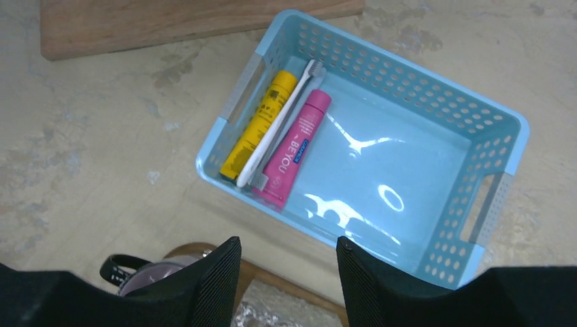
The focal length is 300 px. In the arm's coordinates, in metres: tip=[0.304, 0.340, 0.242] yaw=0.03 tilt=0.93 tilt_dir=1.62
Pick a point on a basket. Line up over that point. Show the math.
Basket: pixel (417, 139)
Where the gripper would land: (294, 230)
Error right in the picture ≈ 0.162 m
Error up in the picture ≈ 0.116 m
Picture right, in the arm's axes = (cos(yaw), sin(yaw)) = (cos(0.03), sin(0.03)) = (1.000, 0.030)
Picture up, in the arm's axes = (-sin(yaw), cos(yaw)) = (-0.030, 1.000)
Move = error right × picture right + error up × picture up = 0.162 × (1.000, 0.030) + 0.116 × (-0.030, 1.000) = (0.159, 0.121) m
Goal = tip + move = (0.304, 0.340) + (0.159, 0.121) = (0.463, 0.461) m
Distance to move = √(0.159² + 0.121²) = 0.200 m
Lined up before the move (within 0.02 m)? 0.200 ≥ 0.02, so no
